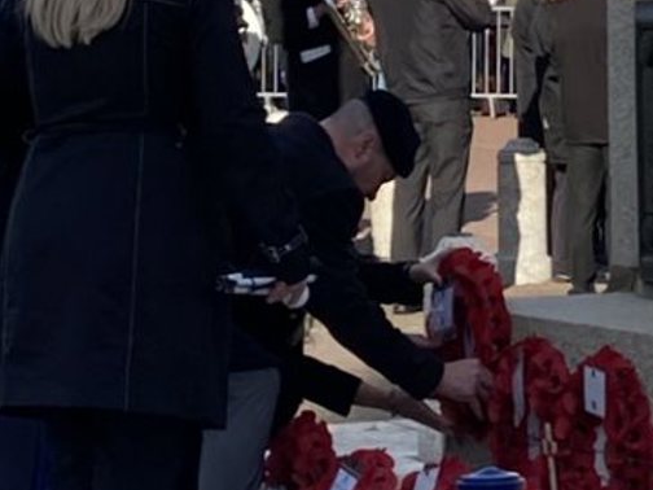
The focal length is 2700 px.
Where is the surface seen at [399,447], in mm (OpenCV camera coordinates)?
(247, 685, 9099)

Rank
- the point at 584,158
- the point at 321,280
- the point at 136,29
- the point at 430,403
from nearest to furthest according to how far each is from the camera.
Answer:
the point at 136,29
the point at 321,280
the point at 430,403
the point at 584,158

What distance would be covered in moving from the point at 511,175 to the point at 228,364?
8.98 meters

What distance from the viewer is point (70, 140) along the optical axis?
5.26 m

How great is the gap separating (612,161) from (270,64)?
1817 cm

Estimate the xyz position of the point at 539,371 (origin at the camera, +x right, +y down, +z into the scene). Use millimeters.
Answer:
(510, 302, 6446)

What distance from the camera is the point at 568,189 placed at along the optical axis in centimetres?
1348

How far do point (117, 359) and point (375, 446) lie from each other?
3.93m

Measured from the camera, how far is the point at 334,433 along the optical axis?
9421 millimetres

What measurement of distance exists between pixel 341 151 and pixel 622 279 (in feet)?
4.02

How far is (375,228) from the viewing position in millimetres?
15155

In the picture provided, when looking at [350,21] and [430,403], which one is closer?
[430,403]

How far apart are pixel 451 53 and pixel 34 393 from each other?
8.75 metres

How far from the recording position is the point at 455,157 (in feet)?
45.4

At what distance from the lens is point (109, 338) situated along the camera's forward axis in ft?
17.0

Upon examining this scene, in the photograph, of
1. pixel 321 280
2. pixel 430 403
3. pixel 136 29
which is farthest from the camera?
pixel 430 403

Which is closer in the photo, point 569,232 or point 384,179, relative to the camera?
point 384,179

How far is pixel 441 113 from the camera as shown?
13.9 metres

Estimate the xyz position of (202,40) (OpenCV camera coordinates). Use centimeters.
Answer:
(-24, -39, 520)

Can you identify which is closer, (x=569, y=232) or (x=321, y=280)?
(x=321, y=280)

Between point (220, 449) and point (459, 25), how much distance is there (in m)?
7.56

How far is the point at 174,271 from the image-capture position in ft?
17.1

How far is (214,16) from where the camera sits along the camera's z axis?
522 cm
